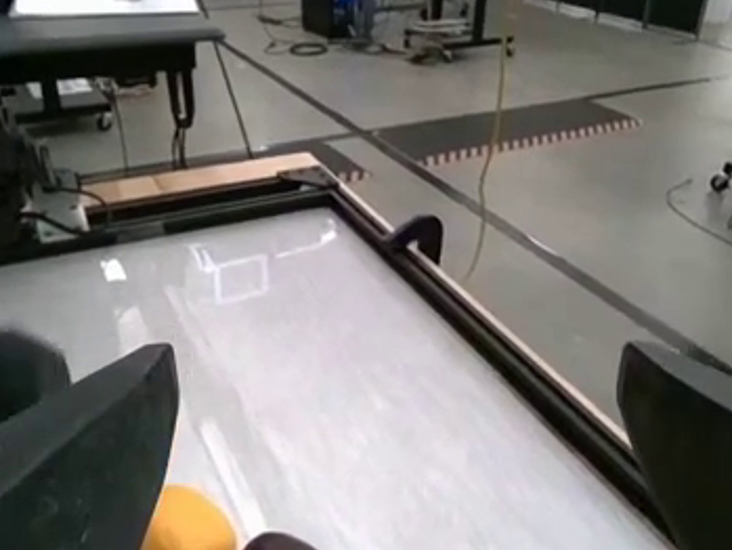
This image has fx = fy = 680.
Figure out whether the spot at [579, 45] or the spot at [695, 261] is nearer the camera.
spot at [695, 261]
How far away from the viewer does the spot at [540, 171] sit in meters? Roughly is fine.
3.2
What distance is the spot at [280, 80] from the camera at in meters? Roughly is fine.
4.4
